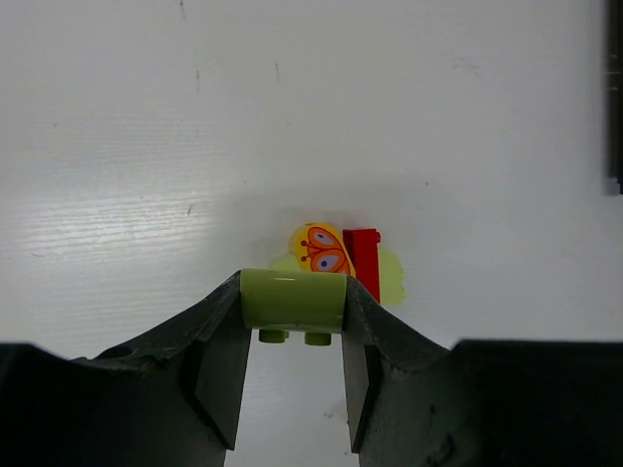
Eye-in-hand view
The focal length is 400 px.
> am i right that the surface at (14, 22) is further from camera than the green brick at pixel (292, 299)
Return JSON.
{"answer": true}
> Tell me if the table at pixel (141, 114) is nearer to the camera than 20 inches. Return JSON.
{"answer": true}
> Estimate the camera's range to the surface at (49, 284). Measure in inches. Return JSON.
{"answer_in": 11.6}
